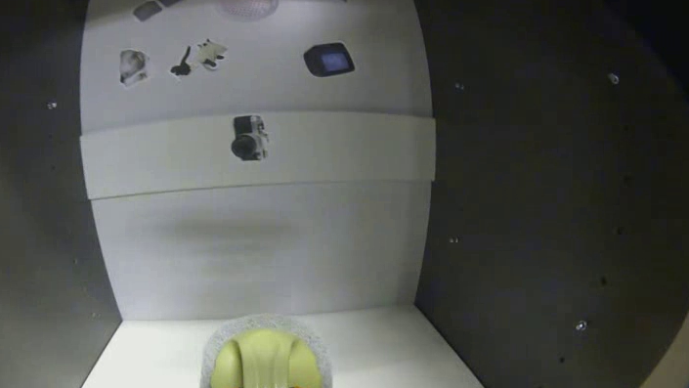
Which is at a greater distance from the camera, point [256, 194] or point [48, 357]? -> point [256, 194]
How far is the small dark fitting near [248, 137] from where the picture was taken? (Unit: centimetres) No need to be exact. -> 27
distance from camera to point [282, 237]? (Unit: centimetres) No need to be exact. -> 30
How far away does point [340, 131] sit from the point where this was shot? (Unit: centimetres) No need to be exact. -> 29
So how far away from us is point [292, 180] in this picture? (Unit: centimetres) No need to be exact. -> 29
Distance from point [48, 357] to the small dark fitting near [248, 137]? (Unit: centimetres) No need to be exact. -> 27
